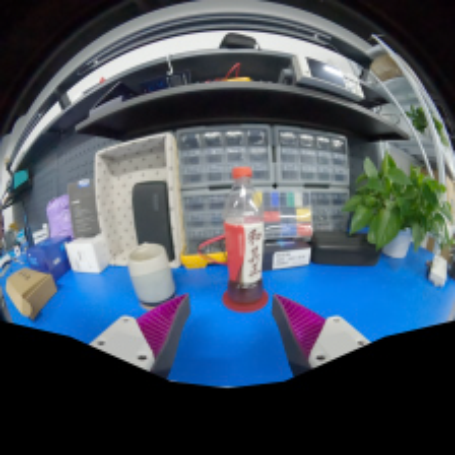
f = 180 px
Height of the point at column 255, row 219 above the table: 16 cm
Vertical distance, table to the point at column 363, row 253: 4 cm
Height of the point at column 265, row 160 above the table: 27 cm
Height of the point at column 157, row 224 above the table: 12 cm
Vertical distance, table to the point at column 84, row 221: 14 cm
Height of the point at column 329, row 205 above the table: 14 cm
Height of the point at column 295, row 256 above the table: 3 cm
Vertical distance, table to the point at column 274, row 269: 0 cm
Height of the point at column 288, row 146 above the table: 32 cm
